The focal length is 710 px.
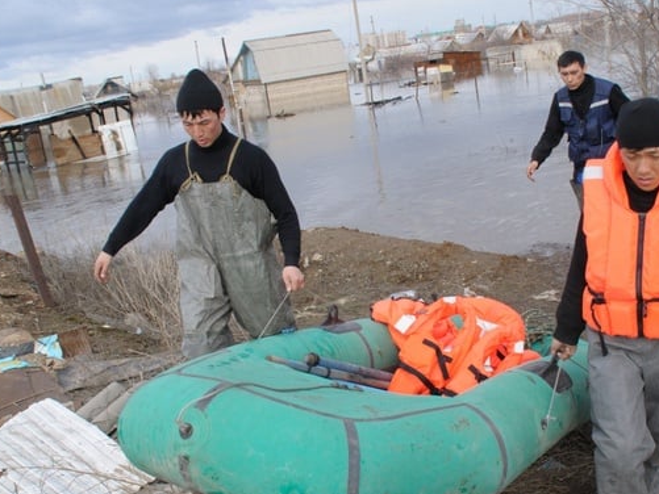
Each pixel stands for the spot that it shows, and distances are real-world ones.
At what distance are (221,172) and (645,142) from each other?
7.17ft

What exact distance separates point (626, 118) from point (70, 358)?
486 centimetres

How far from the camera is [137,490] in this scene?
11.5ft

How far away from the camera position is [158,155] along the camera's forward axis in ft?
95.1

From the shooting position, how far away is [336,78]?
52290mm

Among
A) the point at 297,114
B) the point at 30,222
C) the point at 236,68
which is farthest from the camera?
the point at 236,68

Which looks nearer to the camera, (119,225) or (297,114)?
(119,225)

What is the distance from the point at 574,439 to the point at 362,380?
1243 millimetres

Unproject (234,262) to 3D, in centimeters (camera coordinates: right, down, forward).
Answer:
(-51, 9, 391)

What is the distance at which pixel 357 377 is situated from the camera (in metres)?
3.57

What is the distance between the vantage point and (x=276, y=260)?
4.10 m

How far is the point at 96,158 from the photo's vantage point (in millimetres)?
32131

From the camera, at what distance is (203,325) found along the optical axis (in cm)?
391

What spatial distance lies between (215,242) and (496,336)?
157 centimetres

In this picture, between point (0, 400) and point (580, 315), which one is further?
point (0, 400)

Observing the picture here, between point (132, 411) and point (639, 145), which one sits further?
point (132, 411)

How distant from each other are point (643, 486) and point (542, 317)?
8.30ft

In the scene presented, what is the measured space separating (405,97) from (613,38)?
98.9 ft

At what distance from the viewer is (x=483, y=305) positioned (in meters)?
3.87

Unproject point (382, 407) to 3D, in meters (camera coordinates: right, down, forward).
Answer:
(0.20, 0.61, 2.63)

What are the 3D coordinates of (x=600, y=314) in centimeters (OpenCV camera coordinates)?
(102, 25, 258)

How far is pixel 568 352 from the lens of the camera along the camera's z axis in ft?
9.36

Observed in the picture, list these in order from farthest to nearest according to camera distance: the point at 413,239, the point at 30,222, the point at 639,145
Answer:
the point at 30,222 → the point at 413,239 → the point at 639,145
